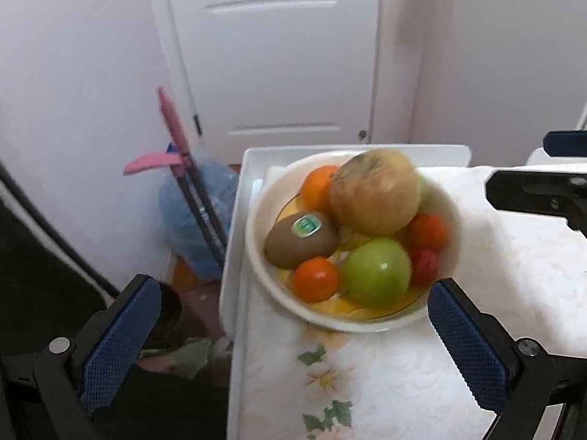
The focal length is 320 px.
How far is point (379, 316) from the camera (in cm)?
23.6
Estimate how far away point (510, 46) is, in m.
0.556
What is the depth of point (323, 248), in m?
0.257
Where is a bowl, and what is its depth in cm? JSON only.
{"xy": [279, 191], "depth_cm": 31.4}
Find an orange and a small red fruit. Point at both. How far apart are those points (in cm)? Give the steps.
Orange: pixel (316, 280), depth ≈ 23.4 cm
Small red fruit: pixel (425, 259), depth ≈ 24.2 cm
Difference across the image ≈ 9.2 cm
Depth difference = 24.2 − 23.4 = 0.8 cm
Distance = √(difference across the image² + depth difference²) = √(9.2² + 0.8²) = 9.2 cm
